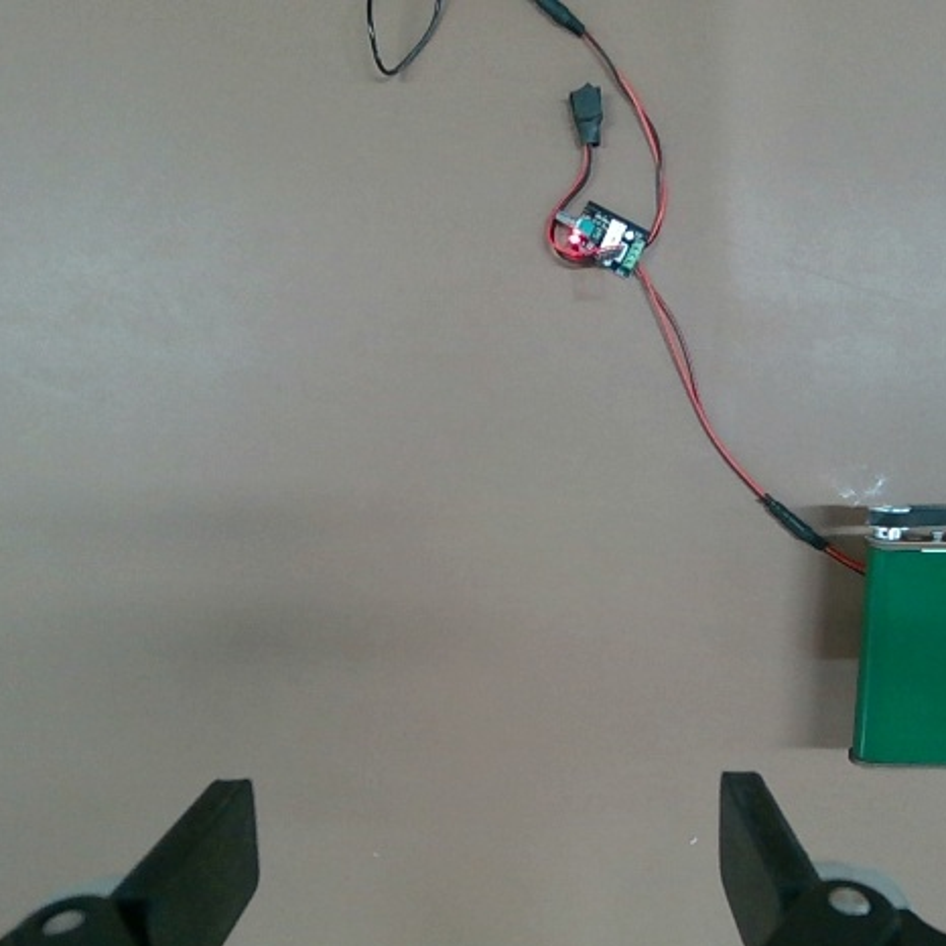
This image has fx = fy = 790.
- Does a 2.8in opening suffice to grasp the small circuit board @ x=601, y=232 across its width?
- Yes.
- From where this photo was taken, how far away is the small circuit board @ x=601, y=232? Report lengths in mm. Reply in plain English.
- The z-distance from the camera to the small circuit board @ x=601, y=232 is 543mm.
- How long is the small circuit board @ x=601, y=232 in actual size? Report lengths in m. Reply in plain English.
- Judging from the image, the small circuit board @ x=601, y=232 is about 0.05m long.
